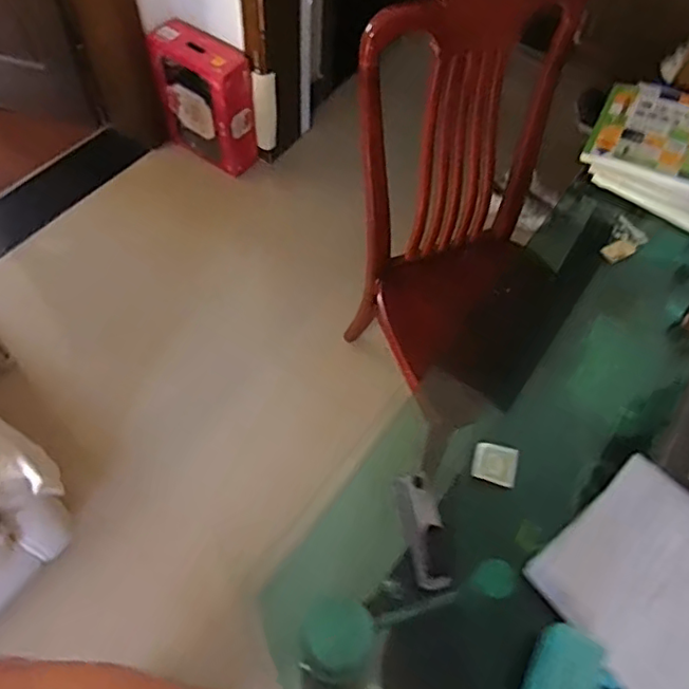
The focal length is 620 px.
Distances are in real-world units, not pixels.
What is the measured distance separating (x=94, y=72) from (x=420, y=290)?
1.414 meters

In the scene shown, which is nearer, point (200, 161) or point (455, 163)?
point (455, 163)

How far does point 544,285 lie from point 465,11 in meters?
0.626

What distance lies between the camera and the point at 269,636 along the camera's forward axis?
1.442 metres

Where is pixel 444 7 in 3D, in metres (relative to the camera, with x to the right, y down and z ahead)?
(0.161, -0.542, 0.983)

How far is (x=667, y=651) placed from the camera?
704mm

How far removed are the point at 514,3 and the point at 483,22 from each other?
2.18 inches

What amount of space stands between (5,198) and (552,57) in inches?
70.03

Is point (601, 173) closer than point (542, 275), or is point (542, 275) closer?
point (601, 173)

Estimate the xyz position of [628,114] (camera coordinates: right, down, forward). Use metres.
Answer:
(0.514, -0.417, 1.118)

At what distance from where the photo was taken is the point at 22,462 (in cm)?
108.2

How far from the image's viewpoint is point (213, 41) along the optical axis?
1856 mm

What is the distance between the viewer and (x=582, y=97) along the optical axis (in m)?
2.372

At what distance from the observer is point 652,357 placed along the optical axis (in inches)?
43.81

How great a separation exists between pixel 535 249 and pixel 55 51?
68.58 inches

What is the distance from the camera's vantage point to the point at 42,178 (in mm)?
2095

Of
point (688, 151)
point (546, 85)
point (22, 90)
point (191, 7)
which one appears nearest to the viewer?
point (688, 151)

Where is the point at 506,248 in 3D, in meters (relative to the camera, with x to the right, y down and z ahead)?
(0.381, -0.226, 1.461)

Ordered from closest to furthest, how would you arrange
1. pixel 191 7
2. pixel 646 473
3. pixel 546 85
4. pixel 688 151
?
pixel 646 473, pixel 688 151, pixel 546 85, pixel 191 7

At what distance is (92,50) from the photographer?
80.25 inches

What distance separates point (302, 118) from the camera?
7.359 feet

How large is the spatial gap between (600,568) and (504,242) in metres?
0.878

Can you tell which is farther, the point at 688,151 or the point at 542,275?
the point at 542,275
